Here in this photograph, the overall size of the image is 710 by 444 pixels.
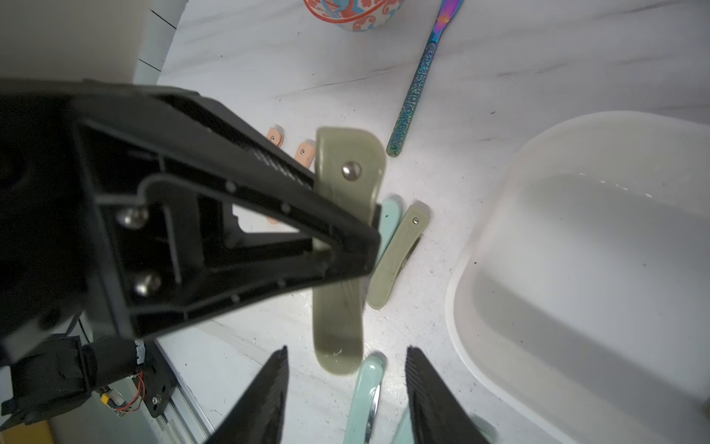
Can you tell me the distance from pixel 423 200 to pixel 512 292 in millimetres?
101

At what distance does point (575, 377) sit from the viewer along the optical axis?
182mm

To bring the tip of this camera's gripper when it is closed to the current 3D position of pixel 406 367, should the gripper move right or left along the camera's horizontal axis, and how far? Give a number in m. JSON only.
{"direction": "right", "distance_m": 0.022}

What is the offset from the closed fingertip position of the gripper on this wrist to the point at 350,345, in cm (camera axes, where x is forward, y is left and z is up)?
(0.8, -0.1, 0.3)

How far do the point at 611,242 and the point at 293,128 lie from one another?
31.3cm

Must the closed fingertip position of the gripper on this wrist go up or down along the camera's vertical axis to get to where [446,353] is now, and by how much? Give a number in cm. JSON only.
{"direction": "down", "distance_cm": 5.7}

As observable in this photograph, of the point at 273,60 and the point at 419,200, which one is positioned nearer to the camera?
the point at 419,200

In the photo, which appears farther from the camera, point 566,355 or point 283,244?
point 566,355

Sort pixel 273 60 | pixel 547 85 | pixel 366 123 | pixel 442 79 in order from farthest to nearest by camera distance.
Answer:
1. pixel 273 60
2. pixel 366 123
3. pixel 442 79
4. pixel 547 85

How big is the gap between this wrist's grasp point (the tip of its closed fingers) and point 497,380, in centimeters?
11.7

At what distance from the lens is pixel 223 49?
378 millimetres

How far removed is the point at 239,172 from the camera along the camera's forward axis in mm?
67

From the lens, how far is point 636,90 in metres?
0.180

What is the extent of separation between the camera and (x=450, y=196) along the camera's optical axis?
8.98 inches

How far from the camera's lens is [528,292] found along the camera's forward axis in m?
0.197

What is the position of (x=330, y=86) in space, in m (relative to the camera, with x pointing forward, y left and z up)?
(0.292, 0.019, 0.148)

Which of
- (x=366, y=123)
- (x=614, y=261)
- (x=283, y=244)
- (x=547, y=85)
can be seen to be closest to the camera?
(x=283, y=244)

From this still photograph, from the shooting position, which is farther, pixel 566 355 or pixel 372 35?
pixel 372 35

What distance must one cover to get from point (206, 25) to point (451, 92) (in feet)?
1.329

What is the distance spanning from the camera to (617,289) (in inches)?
6.93

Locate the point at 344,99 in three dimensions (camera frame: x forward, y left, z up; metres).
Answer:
(0.282, 0.002, 0.129)

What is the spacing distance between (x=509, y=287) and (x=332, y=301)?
174 millimetres

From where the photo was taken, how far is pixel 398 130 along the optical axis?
247mm

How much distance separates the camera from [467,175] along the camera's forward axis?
8.79 inches

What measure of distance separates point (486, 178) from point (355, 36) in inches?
8.14

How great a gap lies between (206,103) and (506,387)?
209 millimetres

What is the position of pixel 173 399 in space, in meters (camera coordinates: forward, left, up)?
(0.370, 0.257, -0.247)
